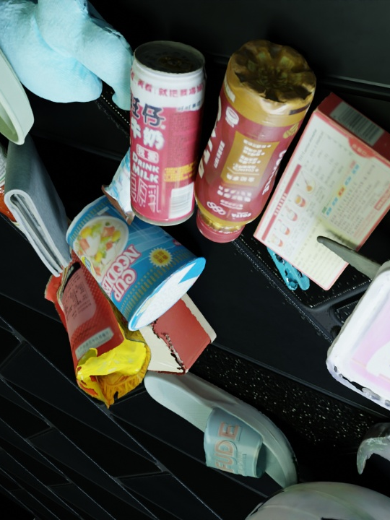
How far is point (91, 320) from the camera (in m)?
0.678
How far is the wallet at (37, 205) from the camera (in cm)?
65.6
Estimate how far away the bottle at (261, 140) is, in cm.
47.8
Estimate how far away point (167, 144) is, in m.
0.474
